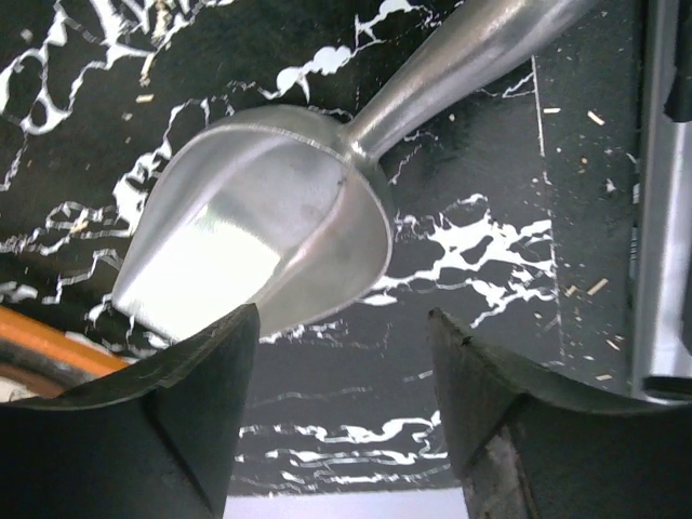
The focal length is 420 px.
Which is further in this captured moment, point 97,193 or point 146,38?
point 97,193

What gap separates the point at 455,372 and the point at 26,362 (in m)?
0.279

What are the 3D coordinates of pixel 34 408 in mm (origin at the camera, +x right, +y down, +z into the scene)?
(-34, 16, 45)

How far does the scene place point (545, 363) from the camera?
237mm

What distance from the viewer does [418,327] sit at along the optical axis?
0.226 m

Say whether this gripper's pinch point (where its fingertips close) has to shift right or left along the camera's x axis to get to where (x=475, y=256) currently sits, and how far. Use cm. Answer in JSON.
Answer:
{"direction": "right", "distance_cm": 6.0}

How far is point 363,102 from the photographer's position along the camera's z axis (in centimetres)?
15.2

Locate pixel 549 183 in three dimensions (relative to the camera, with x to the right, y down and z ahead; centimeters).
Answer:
(7.9, -3.2, 16.5)

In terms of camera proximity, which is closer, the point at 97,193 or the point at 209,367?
the point at 209,367

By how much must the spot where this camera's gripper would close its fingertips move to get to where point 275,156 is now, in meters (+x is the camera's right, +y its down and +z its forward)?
(-0.026, -0.060, 0.011)

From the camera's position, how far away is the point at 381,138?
133 millimetres

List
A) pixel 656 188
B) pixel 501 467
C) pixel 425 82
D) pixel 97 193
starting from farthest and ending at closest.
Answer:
pixel 97 193 → pixel 656 188 → pixel 425 82 → pixel 501 467

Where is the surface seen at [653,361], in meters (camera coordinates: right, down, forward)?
(0.162, 0.052, 0.221)

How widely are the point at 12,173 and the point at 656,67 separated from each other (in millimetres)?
262

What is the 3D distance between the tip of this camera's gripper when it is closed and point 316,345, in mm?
102

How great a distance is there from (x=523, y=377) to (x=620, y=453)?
0.039 meters

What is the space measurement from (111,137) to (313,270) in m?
0.099

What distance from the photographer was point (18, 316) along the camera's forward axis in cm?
23.3

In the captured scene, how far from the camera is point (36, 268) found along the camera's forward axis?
22.9 centimetres

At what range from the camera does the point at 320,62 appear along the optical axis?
5.68 inches

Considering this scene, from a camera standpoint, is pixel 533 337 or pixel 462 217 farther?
pixel 533 337

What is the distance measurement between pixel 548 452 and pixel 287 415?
26.4 centimetres

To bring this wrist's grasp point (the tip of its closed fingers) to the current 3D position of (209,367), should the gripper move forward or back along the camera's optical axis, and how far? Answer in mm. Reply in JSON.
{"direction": "back", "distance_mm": 51}

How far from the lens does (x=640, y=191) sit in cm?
16.7

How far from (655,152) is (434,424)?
209 millimetres

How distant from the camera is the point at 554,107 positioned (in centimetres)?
14.6

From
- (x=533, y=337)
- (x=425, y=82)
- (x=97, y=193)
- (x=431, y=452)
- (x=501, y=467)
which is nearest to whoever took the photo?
(x=501, y=467)
